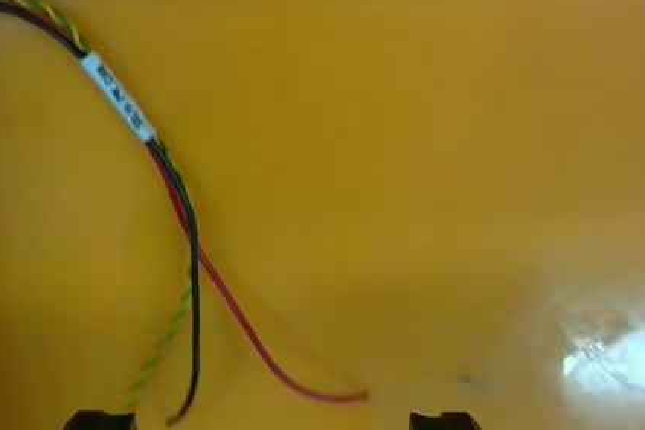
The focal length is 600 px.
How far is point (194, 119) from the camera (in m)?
0.15
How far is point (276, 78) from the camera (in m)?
0.14
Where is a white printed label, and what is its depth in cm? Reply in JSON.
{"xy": [92, 66], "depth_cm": 14.4}
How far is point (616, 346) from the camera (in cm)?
16.5
